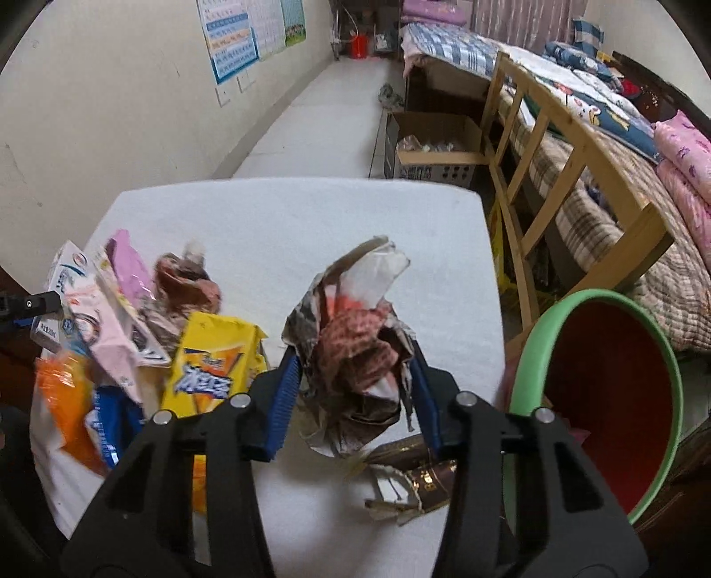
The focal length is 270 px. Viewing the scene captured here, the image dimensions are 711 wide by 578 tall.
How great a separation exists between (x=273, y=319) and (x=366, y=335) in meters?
0.125

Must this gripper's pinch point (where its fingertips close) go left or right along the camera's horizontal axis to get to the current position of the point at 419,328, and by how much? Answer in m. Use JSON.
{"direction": "right", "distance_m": 0.047}

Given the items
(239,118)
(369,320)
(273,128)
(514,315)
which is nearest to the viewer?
(369,320)

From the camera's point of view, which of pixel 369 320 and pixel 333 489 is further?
pixel 333 489

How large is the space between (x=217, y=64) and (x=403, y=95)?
1.058 m

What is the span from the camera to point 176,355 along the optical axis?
0.154m

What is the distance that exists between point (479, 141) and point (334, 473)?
36.08 inches

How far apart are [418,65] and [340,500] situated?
1011 millimetres

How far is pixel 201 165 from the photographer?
2.752 ft

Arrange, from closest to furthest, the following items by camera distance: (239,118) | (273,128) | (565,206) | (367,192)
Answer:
(367,192), (565,206), (239,118), (273,128)

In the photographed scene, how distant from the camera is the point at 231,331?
0.160m

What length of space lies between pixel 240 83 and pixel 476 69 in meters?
0.961

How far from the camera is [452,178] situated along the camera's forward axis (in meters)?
0.839

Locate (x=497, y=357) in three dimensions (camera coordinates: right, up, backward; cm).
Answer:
(10.7, -5.8, -17.9)

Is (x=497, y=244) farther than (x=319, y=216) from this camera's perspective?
Yes

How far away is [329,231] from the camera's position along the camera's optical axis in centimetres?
24.5

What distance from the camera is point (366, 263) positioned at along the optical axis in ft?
0.363

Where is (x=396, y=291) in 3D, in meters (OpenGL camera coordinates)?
(0.033, -0.010, -0.211)

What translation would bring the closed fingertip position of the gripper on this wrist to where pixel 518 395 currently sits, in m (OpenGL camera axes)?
(0.100, -0.035, -0.006)

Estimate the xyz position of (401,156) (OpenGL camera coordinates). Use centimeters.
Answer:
(13.5, 35.5, -72.8)

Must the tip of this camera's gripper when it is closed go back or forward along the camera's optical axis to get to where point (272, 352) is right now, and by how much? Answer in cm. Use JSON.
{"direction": "forward", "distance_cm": 5.9}

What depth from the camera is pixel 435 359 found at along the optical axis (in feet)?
0.596

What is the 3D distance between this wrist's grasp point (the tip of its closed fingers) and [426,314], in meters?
0.089

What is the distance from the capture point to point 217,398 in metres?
0.137

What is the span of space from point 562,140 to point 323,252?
0.658 metres

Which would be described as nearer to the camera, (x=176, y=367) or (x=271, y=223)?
(x=176, y=367)

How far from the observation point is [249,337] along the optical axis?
15.8 cm
